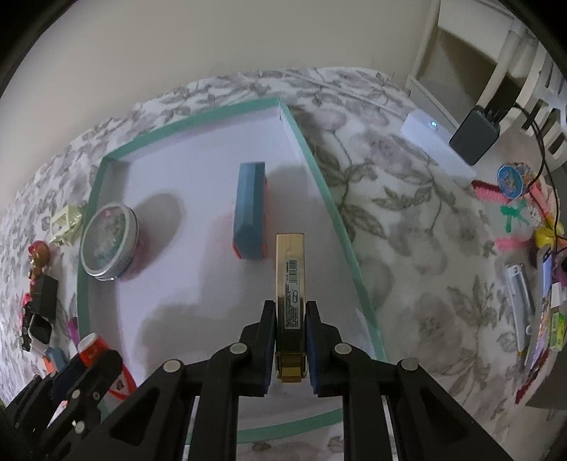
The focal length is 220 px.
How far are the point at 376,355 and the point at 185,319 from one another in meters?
0.14

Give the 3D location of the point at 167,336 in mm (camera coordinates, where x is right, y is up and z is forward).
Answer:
(-93, -67, 142)

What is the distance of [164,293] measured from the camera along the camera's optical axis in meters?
0.15

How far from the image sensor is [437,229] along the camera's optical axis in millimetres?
178

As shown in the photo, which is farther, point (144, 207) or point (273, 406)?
point (144, 207)

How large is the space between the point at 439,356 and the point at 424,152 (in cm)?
23.3

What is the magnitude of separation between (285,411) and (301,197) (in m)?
0.17

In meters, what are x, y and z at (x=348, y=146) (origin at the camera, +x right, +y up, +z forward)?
(0.067, 0.112, 0.211)

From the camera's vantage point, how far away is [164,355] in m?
0.14

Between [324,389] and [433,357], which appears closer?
[324,389]

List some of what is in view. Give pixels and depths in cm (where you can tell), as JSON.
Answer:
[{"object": "charger", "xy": [475, 134]}, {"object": "tin", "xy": [108, 244], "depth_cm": 13.9}, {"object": "block", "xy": [250, 209], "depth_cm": 13.2}, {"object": "gold rectangular case", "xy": [291, 284], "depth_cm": 11.2}]

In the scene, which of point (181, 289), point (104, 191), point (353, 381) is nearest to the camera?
point (353, 381)

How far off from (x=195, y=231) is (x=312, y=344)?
0.14 meters

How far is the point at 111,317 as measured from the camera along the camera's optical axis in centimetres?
14.4

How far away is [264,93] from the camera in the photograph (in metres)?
0.25

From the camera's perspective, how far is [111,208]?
14.9 centimetres

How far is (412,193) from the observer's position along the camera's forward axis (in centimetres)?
19.1

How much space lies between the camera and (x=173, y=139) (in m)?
0.21
